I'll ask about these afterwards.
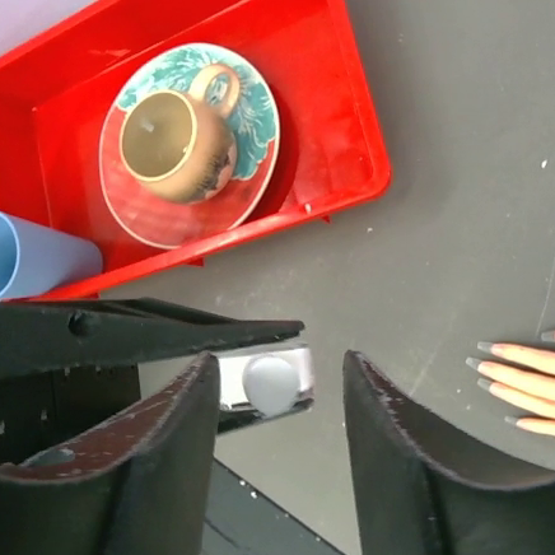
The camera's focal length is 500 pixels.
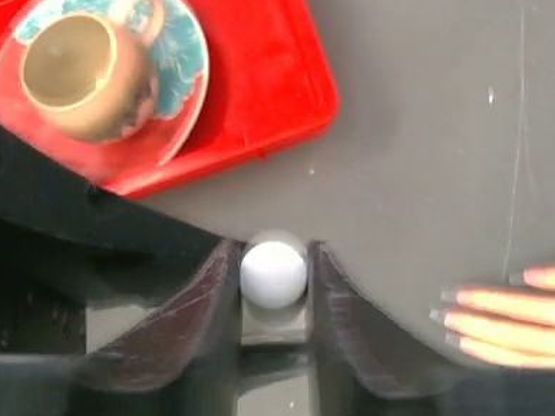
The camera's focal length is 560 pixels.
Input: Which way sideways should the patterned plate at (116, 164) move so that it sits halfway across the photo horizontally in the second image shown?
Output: Right.
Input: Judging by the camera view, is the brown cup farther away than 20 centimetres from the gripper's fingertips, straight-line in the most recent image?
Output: Yes.
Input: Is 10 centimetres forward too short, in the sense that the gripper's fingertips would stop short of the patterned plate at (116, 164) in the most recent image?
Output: Yes.
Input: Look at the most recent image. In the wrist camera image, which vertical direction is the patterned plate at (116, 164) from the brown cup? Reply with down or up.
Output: Down.
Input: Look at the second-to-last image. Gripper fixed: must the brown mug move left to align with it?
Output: No.
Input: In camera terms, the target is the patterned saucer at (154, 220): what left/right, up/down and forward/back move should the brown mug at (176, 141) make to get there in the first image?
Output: 4 centimetres to the left, 7 centimetres down, 6 centimetres forward.
